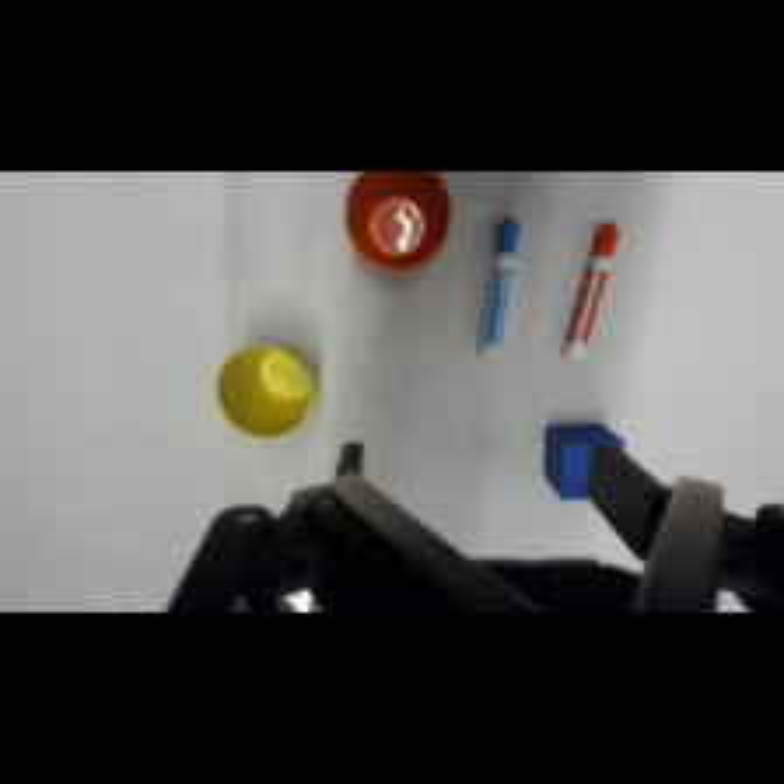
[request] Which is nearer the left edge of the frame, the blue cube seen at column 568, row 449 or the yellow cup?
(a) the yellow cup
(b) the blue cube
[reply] (a) the yellow cup
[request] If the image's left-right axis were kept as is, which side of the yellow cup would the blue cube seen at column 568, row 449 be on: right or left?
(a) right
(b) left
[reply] (a) right
